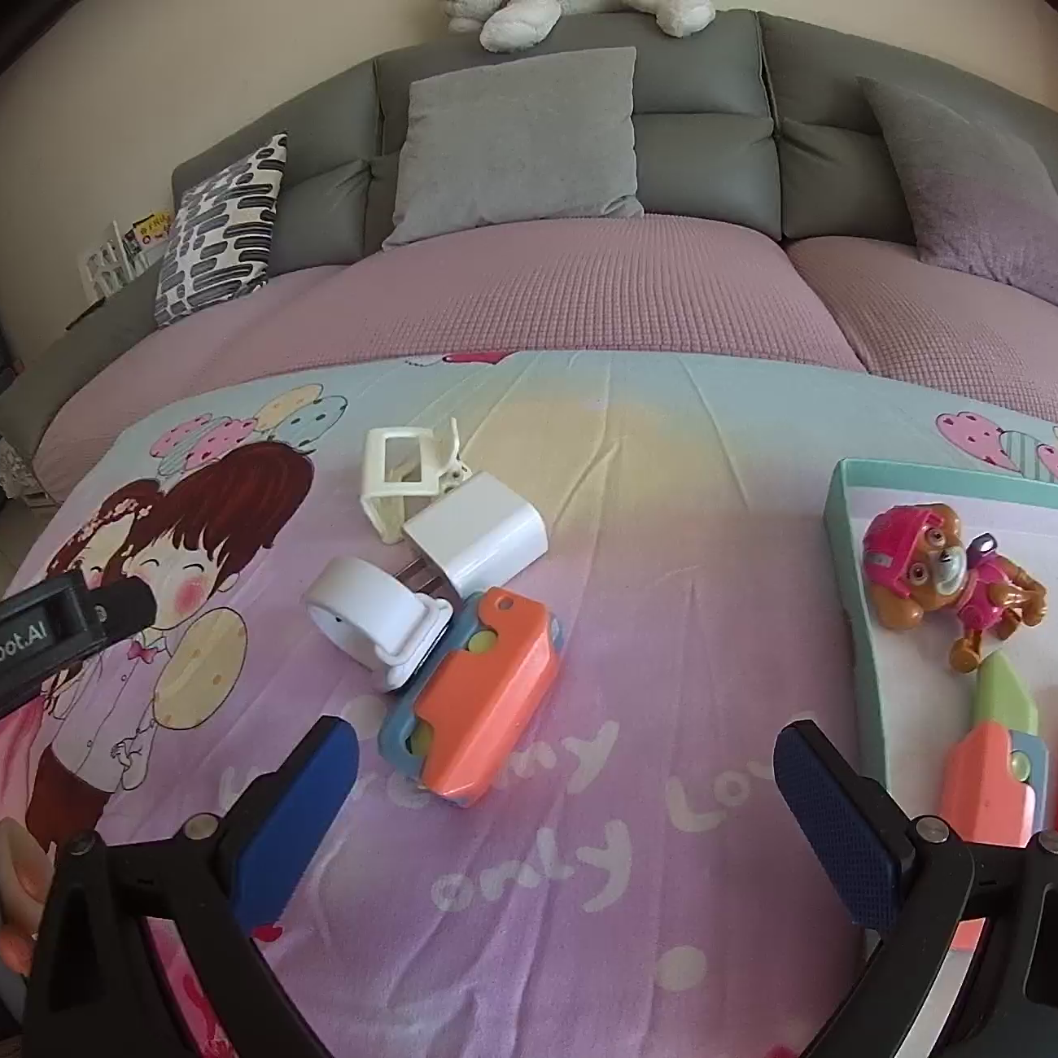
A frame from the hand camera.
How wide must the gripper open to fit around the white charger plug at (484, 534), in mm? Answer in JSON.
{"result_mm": 42}
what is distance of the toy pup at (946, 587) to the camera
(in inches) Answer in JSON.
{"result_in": 5.2}
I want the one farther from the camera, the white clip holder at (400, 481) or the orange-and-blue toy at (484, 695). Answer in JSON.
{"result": "white clip holder"}
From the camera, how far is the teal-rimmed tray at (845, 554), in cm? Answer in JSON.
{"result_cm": 15.6}
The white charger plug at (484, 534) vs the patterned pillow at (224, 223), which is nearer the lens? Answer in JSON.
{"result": "white charger plug"}
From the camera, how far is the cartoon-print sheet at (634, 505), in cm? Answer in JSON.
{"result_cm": 21.1}
